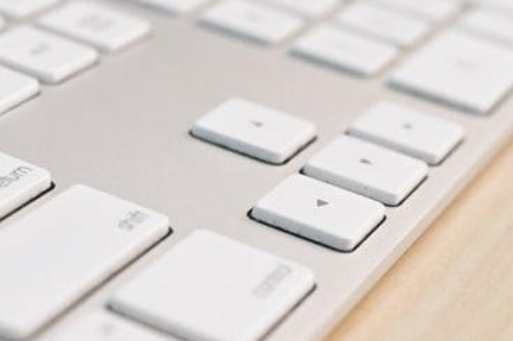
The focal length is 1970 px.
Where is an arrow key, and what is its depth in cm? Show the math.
Location: (320, 211)
Edges: (259, 200), (380, 224)
Size in the image = √((380 − 259)² + (224 − 200)²) = 123 px
Physical size ≈ 2.0 cm
Distance = focal length × physical size ÷ size in the image = 1970 × 2.0 ÷ 123 = 32.0 cm
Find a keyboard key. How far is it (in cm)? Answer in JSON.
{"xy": [42, 263], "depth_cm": 28.6}
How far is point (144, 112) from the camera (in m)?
0.341
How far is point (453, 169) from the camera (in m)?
0.335
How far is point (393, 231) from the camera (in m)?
0.312
